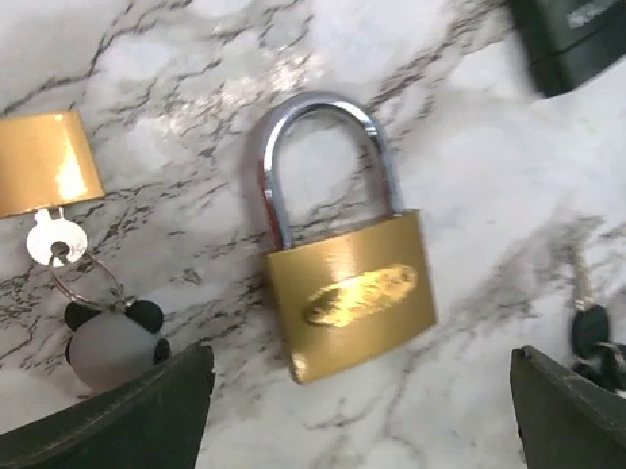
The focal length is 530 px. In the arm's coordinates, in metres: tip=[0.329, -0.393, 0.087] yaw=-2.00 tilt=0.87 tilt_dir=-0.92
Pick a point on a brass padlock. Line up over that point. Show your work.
Brass padlock: at (354, 298)
Where the gripper would land: (301, 328)
Gap right in the image ≈ 0.020 m
Gap up in the image ≈ 0.009 m
Image right, in the arm's axes = (cos(yaw), sin(yaw)) = (cos(-2.00), sin(-2.00)) = (-0.416, -0.909)
Image up, in the arm's axes = (-sin(yaw), cos(yaw)) = (0.909, -0.416)
Move = gap right · image right + gap up · image up = 0.020 · (-0.416, -0.909) + 0.009 · (0.909, -0.416) = (0.000, -0.022) m
Target = tip + move = (0.329, -0.393) + (0.000, -0.022) = (0.329, -0.415) m
Length of the move = √(0.000² + (-0.022)²) = 0.022 m
Lined up already (within 0.02 m)? 0.022 ≥ 0.02, so no
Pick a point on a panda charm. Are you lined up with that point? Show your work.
Panda charm: at (116, 345)
Where the gripper would land: (301, 328)
Gap right in the image ≈ -0.060 m
Gap up in the image ≈ 0.001 m
Image right, in the arm's axes = (cos(yaw), sin(yaw)) = (cos(-2.00), sin(-2.00)) = (-0.416, -0.909)
Image up, in the arm's axes = (-sin(yaw), cos(yaw)) = (0.909, -0.416)
Move = gap right · image right + gap up · image up = -0.060 · (-0.416, -0.909) + 0.001 · (0.909, -0.416) = (0.026, 0.054) m
Target = tip + move = (0.329, -0.393) + (0.026, 0.054) = (0.355, -0.339) m
Length of the move = √(0.026² + 0.054²) = 0.060 m
Lined up (within 0.02 m)? 0.060 ≥ 0.02, so no
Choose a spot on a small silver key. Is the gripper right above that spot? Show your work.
Small silver key: at (50, 230)
Where the gripper would land: (301, 328)
Gap right in the image ≈ -0.076 m
Gap up in the image ≈ 0.036 m
Image right, in the arm's axes = (cos(yaw), sin(yaw)) = (cos(-2.00), sin(-2.00)) = (-0.416, -0.909)
Image up, in the arm's axes = (-sin(yaw), cos(yaw)) = (0.909, -0.416)
Move = gap right · image right + gap up · image up = -0.076 · (-0.416, -0.909) + 0.036 · (0.909, -0.416) = (0.064, 0.054) m
Target = tip + move = (0.329, -0.393) + (0.064, 0.054) = (0.393, -0.339) m
Length of the move = √(0.064² + 0.054²) = 0.084 m
Lined up (within 0.02 m)? 0.084 ≥ 0.02, so no
